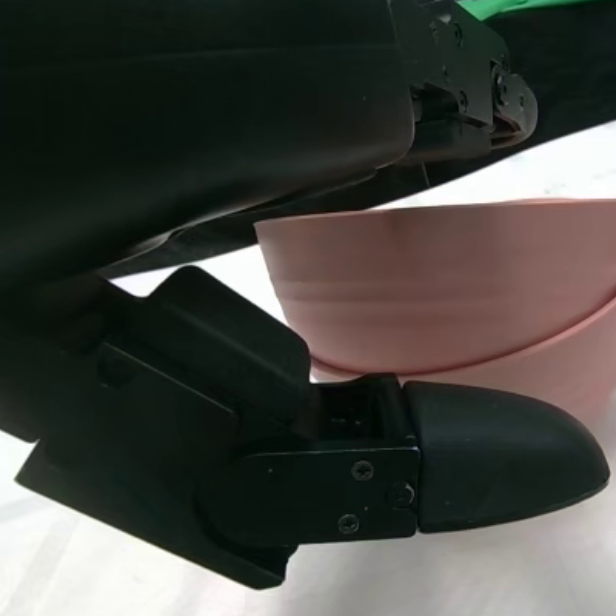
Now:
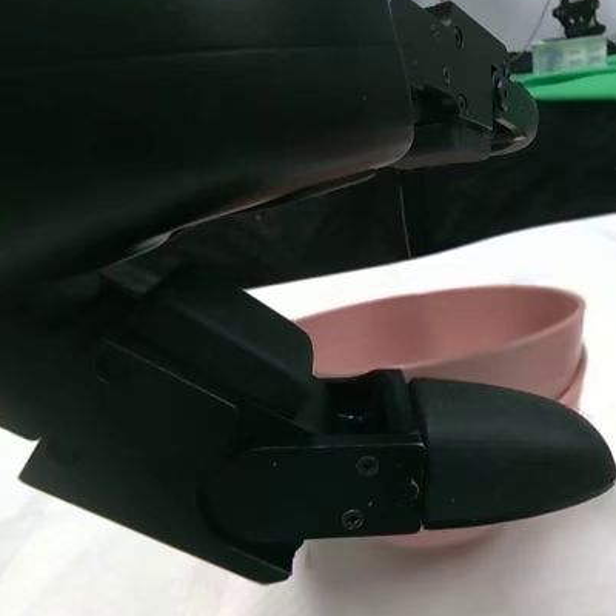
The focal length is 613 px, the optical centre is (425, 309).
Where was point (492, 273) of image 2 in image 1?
[519, 188]
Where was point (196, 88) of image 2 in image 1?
on the gripper
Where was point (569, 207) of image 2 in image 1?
[589, 117]
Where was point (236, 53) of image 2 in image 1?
on the gripper
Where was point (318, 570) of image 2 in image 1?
hidden
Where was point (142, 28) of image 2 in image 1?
on the gripper
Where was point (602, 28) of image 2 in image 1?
out of view
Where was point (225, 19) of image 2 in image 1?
on the gripper
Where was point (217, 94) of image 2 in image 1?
on the gripper
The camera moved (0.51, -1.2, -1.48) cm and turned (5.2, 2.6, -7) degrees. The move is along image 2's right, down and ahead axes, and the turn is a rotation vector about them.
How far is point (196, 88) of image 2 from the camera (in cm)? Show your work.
Same point in image 1: it moves with the camera, so can't triangulate
Depth ≈ 6.4 cm
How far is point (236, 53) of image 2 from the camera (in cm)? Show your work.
Same point in image 1: it moves with the camera, so can't triangulate
Depth ≈ 6.7 cm
